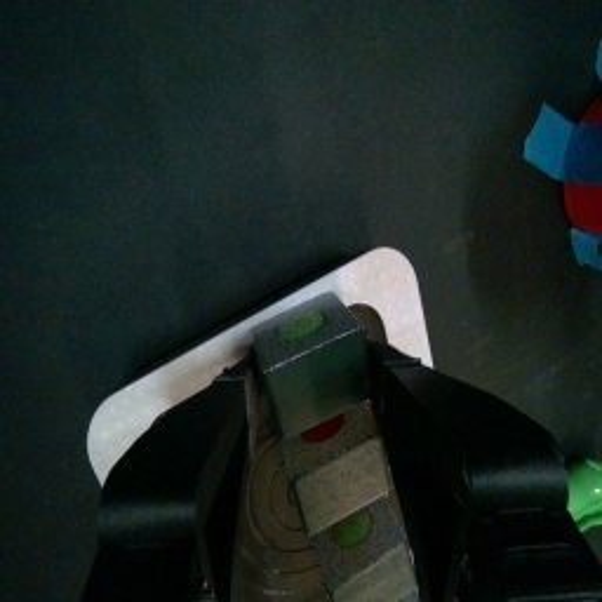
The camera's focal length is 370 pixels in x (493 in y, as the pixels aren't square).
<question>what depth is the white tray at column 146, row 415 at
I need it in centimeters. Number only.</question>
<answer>15.5</answer>
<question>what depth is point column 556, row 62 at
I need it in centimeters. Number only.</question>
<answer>20.9</answer>
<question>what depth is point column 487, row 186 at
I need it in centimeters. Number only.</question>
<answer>21.5</answer>
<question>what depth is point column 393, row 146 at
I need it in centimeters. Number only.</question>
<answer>19.8</answer>
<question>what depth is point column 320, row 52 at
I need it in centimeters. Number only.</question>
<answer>18.1</answer>
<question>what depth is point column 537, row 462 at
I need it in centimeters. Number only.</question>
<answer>7.1</answer>
